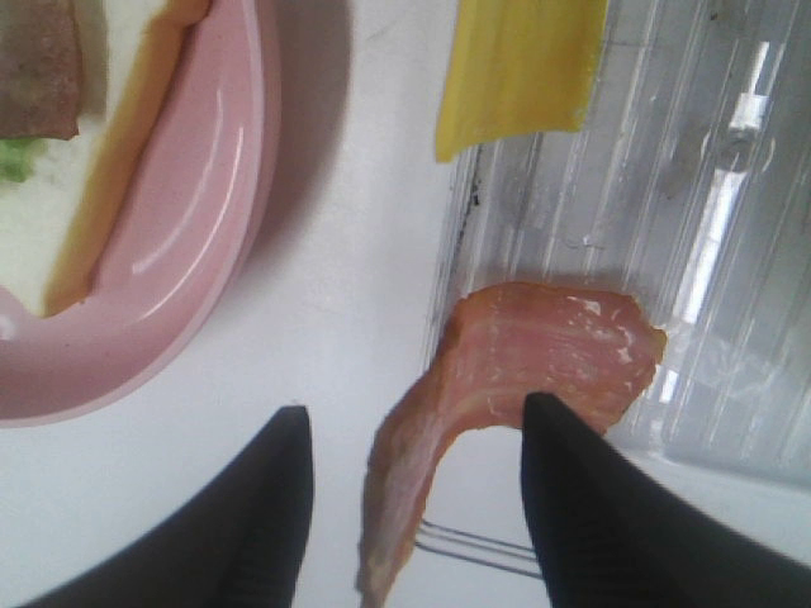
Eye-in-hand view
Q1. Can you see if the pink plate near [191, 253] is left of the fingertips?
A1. yes

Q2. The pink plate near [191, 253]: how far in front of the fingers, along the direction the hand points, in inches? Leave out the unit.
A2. 3.2

